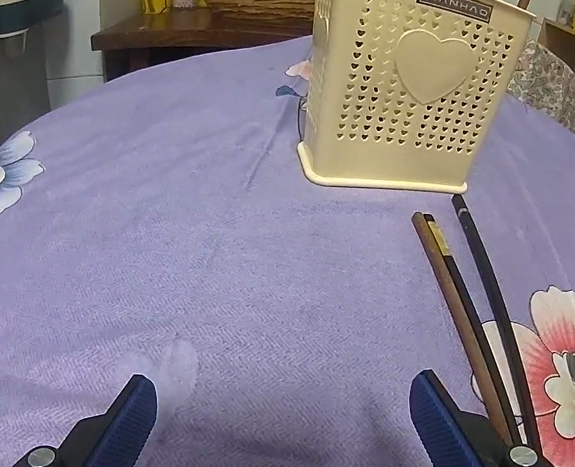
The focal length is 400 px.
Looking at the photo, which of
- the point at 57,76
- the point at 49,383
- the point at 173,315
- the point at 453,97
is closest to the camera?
the point at 49,383

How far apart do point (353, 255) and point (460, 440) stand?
148 mm

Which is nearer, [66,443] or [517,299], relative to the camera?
[66,443]

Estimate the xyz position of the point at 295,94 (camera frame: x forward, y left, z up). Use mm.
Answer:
(400, -8, 147)

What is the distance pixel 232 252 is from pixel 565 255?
0.25 m

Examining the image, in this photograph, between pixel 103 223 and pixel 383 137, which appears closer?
pixel 103 223

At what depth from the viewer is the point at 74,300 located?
173mm

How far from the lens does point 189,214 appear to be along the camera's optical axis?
0.762 ft

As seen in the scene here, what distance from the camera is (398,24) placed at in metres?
0.20

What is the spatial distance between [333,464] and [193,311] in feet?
0.30

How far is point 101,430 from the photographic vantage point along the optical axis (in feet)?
0.25

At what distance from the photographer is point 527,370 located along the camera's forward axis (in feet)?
0.55

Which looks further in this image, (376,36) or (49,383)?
(376,36)

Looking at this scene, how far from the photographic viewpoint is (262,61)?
492mm

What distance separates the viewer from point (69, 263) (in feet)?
0.63

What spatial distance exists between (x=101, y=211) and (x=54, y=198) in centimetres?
4.3

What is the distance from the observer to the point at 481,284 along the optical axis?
0.21 m

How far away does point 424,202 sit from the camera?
0.27m

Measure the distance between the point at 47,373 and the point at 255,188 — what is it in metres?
0.17

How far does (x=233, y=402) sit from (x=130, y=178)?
0.18m

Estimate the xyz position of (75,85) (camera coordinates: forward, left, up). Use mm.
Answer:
(832, 520, 380)

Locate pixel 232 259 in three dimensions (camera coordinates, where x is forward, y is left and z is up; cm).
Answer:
(20.8, 2.9, -1.3)

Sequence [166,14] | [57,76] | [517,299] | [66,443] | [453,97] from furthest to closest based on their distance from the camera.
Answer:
1. [166,14]
2. [57,76]
3. [453,97]
4. [517,299]
5. [66,443]
